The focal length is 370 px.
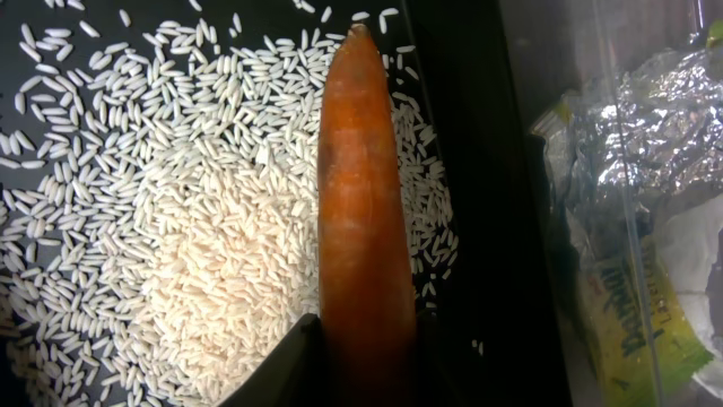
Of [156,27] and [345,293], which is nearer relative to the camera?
[345,293]

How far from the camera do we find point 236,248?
0.446ft

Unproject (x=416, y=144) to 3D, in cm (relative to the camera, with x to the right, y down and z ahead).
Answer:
(2.1, -2.4, 14.8)

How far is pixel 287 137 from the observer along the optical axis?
135mm

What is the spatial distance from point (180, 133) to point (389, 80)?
0.08 meters

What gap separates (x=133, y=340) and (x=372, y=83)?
124mm

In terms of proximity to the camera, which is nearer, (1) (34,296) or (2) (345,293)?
(2) (345,293)

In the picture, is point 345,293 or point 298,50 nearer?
point 345,293

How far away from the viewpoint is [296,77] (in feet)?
0.44

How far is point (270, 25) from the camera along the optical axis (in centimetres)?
13.0

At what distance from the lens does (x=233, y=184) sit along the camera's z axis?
133mm

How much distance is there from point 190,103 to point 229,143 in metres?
0.02

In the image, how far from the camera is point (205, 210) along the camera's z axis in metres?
0.13

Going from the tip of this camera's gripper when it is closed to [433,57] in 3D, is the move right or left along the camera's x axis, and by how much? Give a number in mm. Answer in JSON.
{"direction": "right", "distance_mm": 28}

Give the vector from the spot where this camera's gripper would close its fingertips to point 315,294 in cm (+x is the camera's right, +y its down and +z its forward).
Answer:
(-1.8, 0.2, 4.8)

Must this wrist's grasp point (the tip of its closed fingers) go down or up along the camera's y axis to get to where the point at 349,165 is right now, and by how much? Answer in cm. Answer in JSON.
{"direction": "up", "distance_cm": 4.3}

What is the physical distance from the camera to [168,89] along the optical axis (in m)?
0.12

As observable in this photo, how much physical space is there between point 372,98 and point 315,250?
68 millimetres

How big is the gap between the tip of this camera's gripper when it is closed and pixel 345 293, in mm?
18

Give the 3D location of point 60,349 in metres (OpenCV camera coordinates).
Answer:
(-0.107, 0.051, 0.128)

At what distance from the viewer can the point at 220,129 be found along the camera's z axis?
0.13 metres

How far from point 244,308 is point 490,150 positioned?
0.12m

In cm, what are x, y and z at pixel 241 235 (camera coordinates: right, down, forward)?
(-4.6, 1.2, 13.6)

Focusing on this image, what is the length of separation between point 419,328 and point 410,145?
82 millimetres

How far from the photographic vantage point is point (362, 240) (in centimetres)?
8.5
